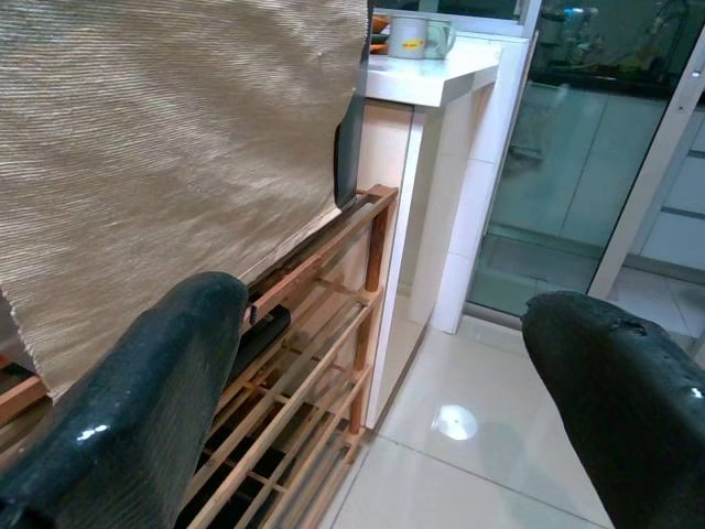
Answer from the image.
Verify: pixel (91, 117) has smaller depth from the camera than the white mug at pixel (410, 34).
[A] Yes
[B] No
Answer: A
the camera and pixel (295, 495) more than 30 cm apart?
[A] Yes
[B] No
Answer: A
Give the depth of pixel (133, 86) relative to the camera.
[A] 32.7 cm
[B] 15.1 cm
[C] 10.3 cm
[D] 22.2 cm
Answer: D
